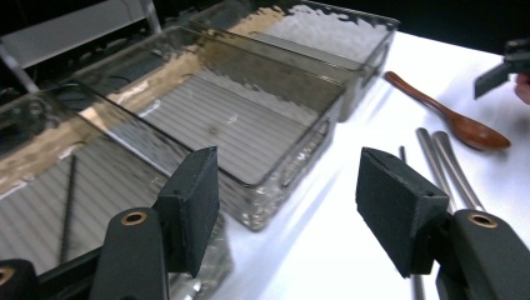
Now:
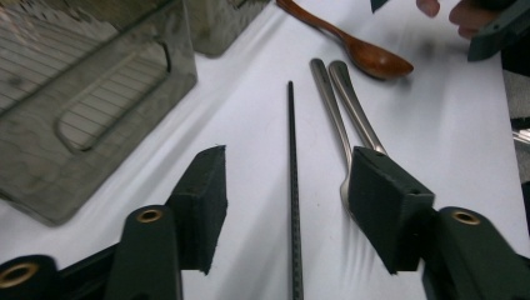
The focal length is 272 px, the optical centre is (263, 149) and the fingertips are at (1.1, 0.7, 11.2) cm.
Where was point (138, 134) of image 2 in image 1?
[301, 177]
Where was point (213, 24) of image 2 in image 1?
[347, 101]
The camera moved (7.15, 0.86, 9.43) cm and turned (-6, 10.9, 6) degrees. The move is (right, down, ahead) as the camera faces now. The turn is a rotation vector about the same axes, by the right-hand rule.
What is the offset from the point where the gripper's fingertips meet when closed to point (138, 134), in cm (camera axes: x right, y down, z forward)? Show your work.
Same point in image 1: (301, 177)
Lens distortion: small
Corrected for the turn = (301, 177) rotated by (6, -10.9, -6) degrees = (250, 147)
Disparity in x = 250 - 138 = 112 px
Pixels from centre = 250 - 263 = -13 px
Depth = (focal length × move right - pixels from centre × move ahead) / disparity = (272 × 7.15 - (-13) × 9.43) / 112 = (1944.8 - (-122.59)) / 112 = 2067.39 / 112 = 18.5 cm
Right of the camera = (x - centre x) × depth / focal length = (138 - 263) × 18.5 / 272 = -8.5 cm
Down from the camera = (y - centre y) × depth / focal length = (134 - 149) × 18.5 / 272 = -1.0 cm
From the fingertips = (right, down, depth) - fingertips = (-8.5, -1.0, 18.5) - (1.1, 0.7, 11.2) = (-9.6, -1.7, 7.3) cm
If I closed now, would that point be between the fingertips? no
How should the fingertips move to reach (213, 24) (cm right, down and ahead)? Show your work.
Same point in image 1: (347, 101)
Lens distortion: small
Corrected for the turn = (347, 101) rotated by (6, -10.9, -6) degrees = (287, 68)
Disparity in x = 287 - 213 = 74 px
Pixels from centre = 287 - 263 = 24 px
Depth = (focal length × move right - pixels from centre × move ahead) / disparity = (272 × 7.15 - 24 × 9.43) / 74 = (1944.8 - 226.32) / 74 = 1718.48 / 74 = 23.2 cm
Right of the camera = (x - centre x) × depth / focal length = (213 - 263) × 23.2 / 272 = -4.3 cm
Down from the camera = (y - centre y) × depth / focal length = (24 - 149) × 23.2 / 272 = -10.7 cm
From the fingertips = (right, down, depth) - fingertips = (-4.3, -10.7, 23.2) - (1.1, 0.7, 11.2) = (-5.4, -11.4, 12.0) cm
If I closed now, would that point be between the fingertips? no
